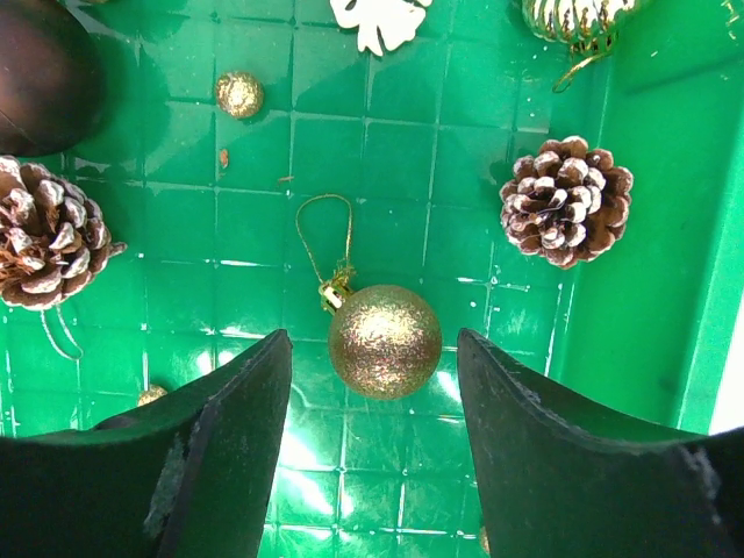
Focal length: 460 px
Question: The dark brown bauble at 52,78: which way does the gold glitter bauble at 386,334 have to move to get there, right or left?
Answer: left

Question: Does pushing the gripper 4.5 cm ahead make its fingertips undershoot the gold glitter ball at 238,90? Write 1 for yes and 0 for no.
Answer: 1

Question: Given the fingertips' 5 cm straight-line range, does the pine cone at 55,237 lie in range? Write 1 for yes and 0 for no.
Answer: 0

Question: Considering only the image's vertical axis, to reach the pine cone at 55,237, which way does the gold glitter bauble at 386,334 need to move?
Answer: up

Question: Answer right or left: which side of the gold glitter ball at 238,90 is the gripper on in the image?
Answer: right

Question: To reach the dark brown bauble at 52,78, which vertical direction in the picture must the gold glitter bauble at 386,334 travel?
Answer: up

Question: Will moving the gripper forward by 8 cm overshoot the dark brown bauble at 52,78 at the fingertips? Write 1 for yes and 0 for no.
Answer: 1

